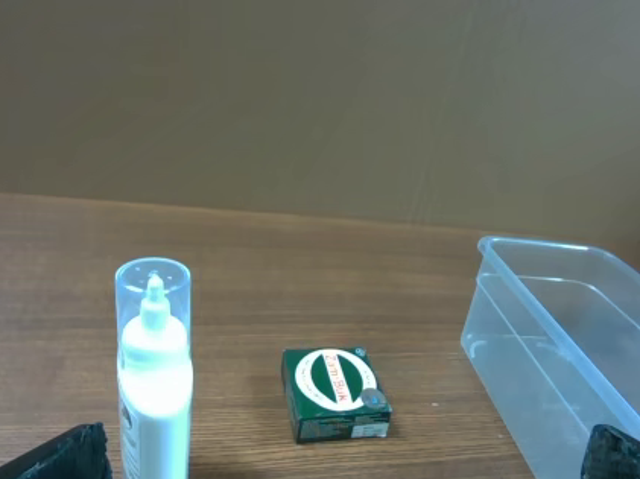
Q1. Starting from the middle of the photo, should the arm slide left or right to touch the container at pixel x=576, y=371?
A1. right

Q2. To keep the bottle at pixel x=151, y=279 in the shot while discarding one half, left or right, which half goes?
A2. right

